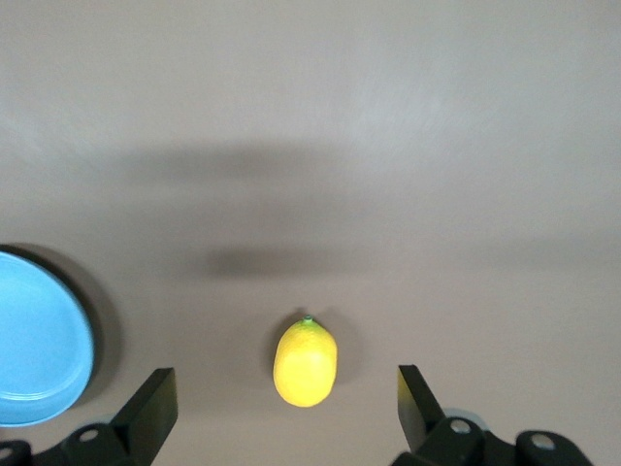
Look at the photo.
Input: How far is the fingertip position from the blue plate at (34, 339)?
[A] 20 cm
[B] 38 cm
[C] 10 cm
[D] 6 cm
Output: [B]
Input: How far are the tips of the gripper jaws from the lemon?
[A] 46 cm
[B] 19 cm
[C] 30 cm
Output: [B]
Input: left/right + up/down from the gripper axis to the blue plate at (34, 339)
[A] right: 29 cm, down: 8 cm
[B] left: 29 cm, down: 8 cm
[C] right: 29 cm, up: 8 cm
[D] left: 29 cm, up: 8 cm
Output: [B]
